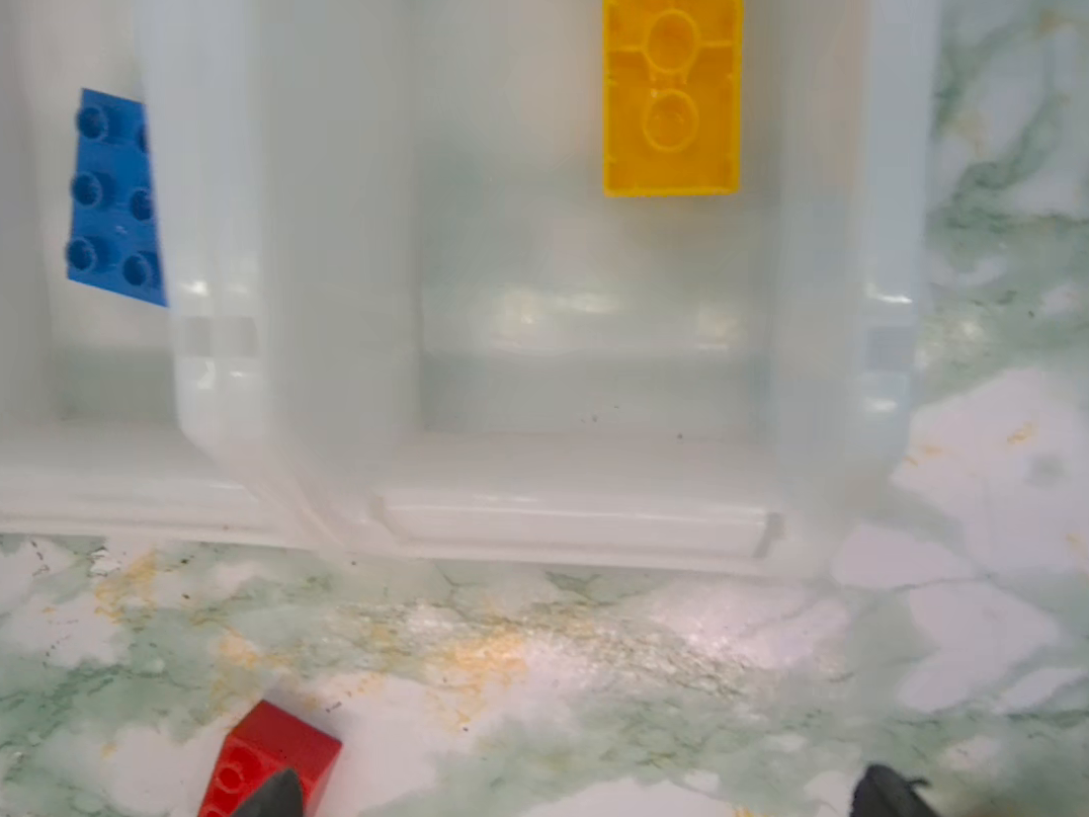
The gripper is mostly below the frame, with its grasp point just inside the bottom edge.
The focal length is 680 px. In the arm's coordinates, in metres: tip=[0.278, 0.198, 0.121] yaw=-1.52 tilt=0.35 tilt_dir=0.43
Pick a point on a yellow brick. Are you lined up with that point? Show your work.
Yellow brick: pixel (674, 29)
Spot straight below the gripper: (616, 547)
Error right in the picture ≈ 0.013 m
Error up in the picture ≈ 0.123 m
Picture right, in the arm's axes = (cos(yaw), sin(yaw)) = (cos(-1.52), sin(-1.52)) = (0.051, -0.999)
Picture up, in the arm's axes = (-sin(yaw), cos(yaw)) = (0.999, 0.051)
Move = error right · picture right + error up · picture up = 0.013 · (0.051, -0.999) + 0.123 · (0.999, 0.051) = (0.124, -0.007) m
Goal = tip + move = (0.278, 0.198) + (0.124, -0.007) = (0.402, 0.191) m
Distance to move = √(0.124² + (-0.007)²) = 0.124 m
Lined up (within 0.02 m)? 0.124 ≥ 0.02, so no
